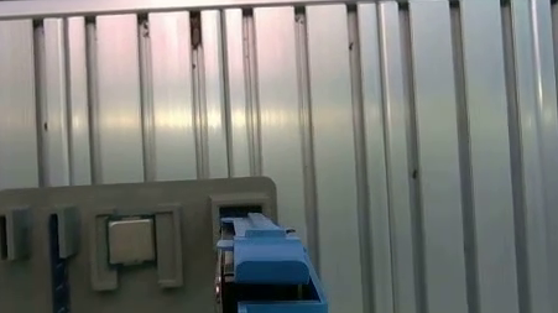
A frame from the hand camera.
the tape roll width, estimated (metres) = No tape roll in this image.
the red apple_width (metres) = Not in this picture.
breadth of the small square chip (metres) = 0.032
